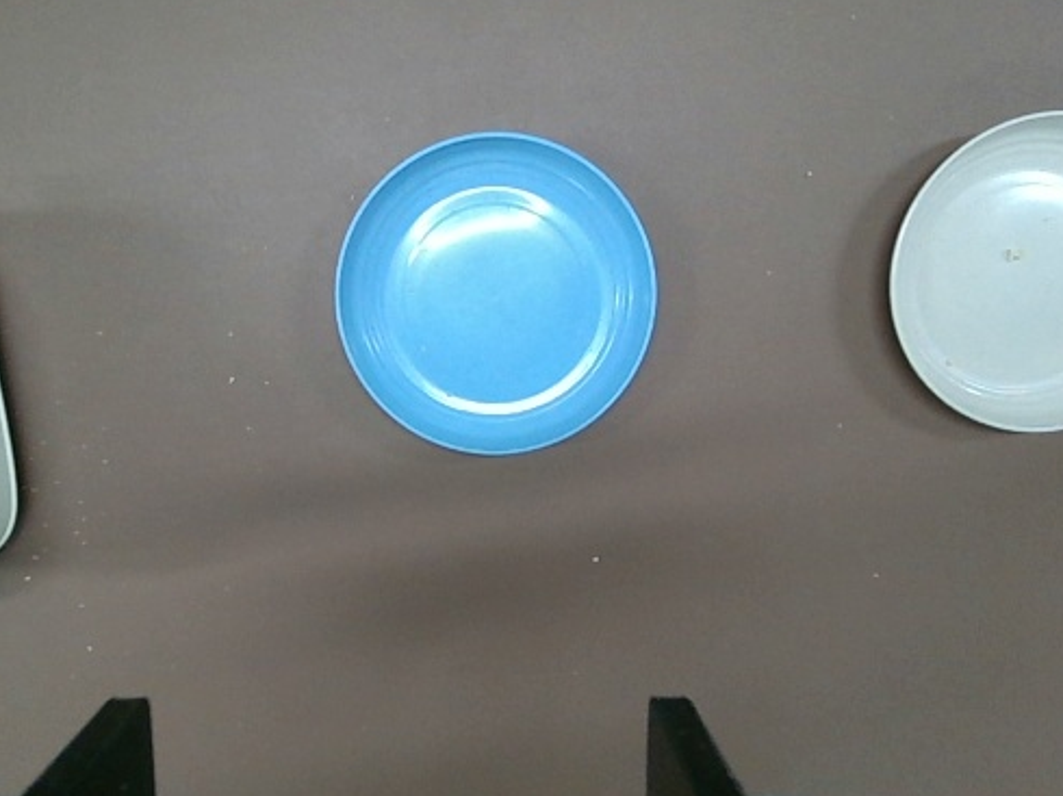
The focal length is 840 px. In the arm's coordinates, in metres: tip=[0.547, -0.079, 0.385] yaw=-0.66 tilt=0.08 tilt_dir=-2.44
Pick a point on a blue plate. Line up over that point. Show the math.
Blue plate: at (495, 291)
Going straight down, the gripper lands at: (451, 394)
Offset right in the image ≈ 0.030 m
Offset up in the image ≈ 0.065 m
Image right, in the arm's axes = (cos(yaw), sin(yaw)) = (cos(-0.66), sin(-0.66)) = (0.790, -0.613)
Image up, in the arm's axes = (-sin(yaw), cos(yaw)) = (0.613, 0.790)
Move = offset right × image right + offset up × image up = 0.030 × (0.790, -0.613) + 0.065 × (0.613, 0.790) = (0.064, 0.033) m
Goal = tip + move = (0.547, -0.079) + (0.064, 0.033) = (0.611, -0.046) m
Distance to move = √(0.064² + 0.033²) = 0.072 m
Lined up to begin with (within 0.02 m)? 0.072 ≥ 0.02, so no
